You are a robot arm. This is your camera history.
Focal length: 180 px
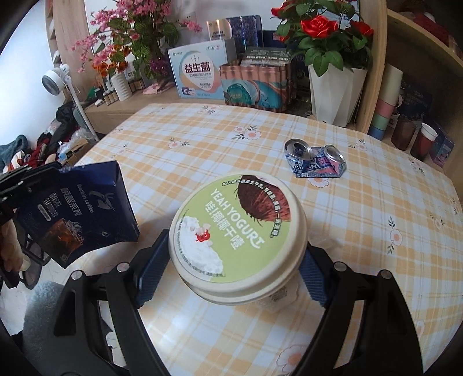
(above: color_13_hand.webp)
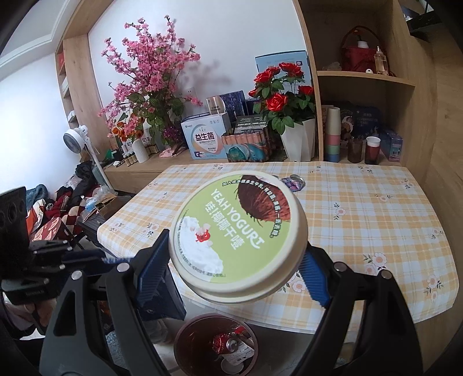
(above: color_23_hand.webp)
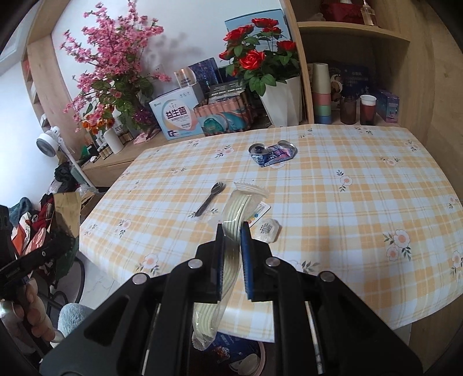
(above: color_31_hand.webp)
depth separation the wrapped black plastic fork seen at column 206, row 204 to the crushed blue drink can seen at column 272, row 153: 0.062m.
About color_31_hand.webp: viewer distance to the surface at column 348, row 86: 0.587m.
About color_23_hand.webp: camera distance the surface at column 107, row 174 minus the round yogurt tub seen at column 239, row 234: 1.476m.
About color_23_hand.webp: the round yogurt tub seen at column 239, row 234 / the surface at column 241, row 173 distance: 0.046m.
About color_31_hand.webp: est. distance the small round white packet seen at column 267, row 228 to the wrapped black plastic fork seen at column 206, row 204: 0.162m.
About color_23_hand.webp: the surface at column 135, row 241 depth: 0.494m.
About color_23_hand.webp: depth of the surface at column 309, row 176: 0.583m.
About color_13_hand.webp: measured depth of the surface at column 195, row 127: 0.435m.
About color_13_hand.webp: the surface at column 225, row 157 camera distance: 0.340m.
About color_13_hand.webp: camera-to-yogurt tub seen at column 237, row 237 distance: 0.090m.
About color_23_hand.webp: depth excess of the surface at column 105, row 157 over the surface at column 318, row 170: 1.004m.
